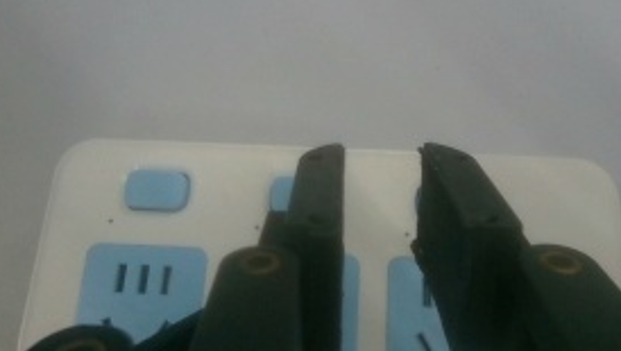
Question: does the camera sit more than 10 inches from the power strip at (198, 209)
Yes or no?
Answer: No

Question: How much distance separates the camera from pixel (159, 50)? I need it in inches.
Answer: 7.4 inches

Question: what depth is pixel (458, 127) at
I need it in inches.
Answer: 6.9 inches

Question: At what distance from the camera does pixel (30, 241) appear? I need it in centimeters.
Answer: 17.4 centimeters

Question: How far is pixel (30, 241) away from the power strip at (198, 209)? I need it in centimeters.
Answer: 7.1 centimeters

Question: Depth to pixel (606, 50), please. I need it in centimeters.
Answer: 17.8 centimeters

